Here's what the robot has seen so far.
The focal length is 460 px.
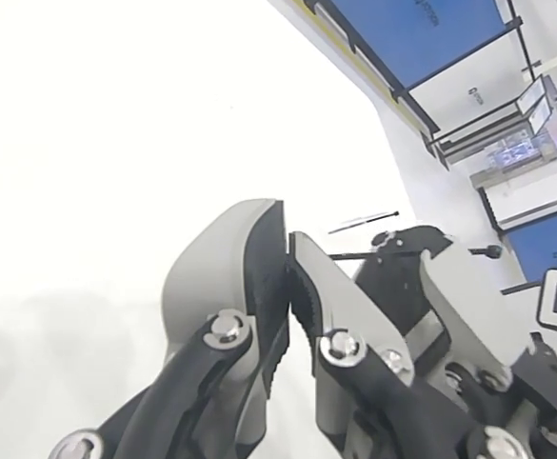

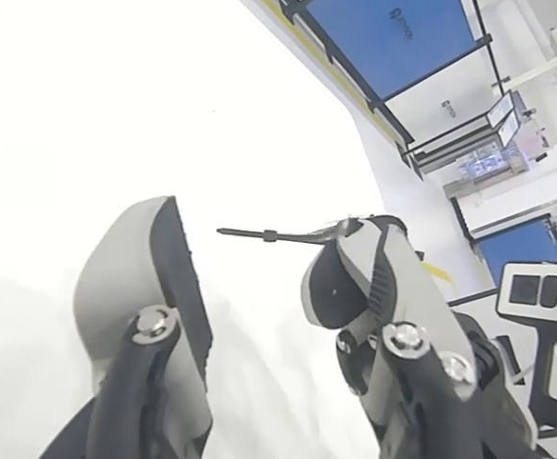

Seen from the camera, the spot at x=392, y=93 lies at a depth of 339 cm.
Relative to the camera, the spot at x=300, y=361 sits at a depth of 34 cm.
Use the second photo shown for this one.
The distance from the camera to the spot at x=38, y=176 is 22 cm.
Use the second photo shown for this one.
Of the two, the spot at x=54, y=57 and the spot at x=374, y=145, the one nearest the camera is the spot at x=54, y=57.
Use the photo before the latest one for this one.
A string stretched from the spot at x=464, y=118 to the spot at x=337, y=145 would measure 367 cm.
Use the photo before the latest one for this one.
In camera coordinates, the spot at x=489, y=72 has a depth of 326 cm.
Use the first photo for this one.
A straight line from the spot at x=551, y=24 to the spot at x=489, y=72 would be 228 cm long.
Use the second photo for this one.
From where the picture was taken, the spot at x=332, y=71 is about 308 cm away.
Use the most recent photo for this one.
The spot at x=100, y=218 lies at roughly 24 cm from the camera.
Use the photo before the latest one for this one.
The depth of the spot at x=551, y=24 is 469 cm.
